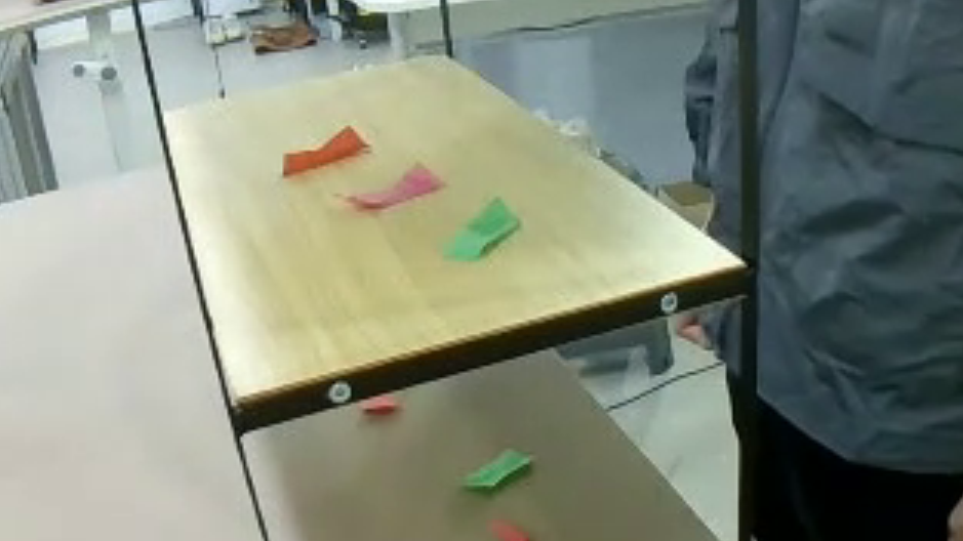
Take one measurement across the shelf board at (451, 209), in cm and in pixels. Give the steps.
Physical span ≈ 19.9 cm
Edges: (198, 273), (609, 170)
Span in the image = √((609 − 198)² + (273 − 170)²) = 424 px
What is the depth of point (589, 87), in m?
2.98
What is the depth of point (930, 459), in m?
0.61
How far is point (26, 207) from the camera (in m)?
1.02
